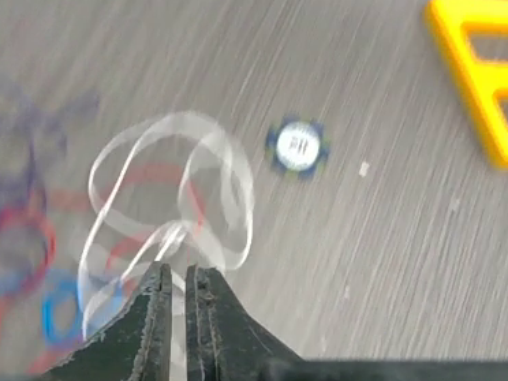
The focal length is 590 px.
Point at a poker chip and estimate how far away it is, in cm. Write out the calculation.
Pixel: (297, 142)
Edge pixels: (266, 138), (327, 154)
Span in pixels = √((327 - 266)² + (154 - 138)²) = 63 px
True span ≈ 3.9 cm
Depth = focal length × true span / span in pixels = 590 × 3.9 / 63 = 36.5 cm
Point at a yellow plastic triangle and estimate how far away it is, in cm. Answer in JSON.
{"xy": [493, 81], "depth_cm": 38.8}
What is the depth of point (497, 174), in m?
0.383
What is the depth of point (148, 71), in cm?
37.8
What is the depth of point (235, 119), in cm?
37.4
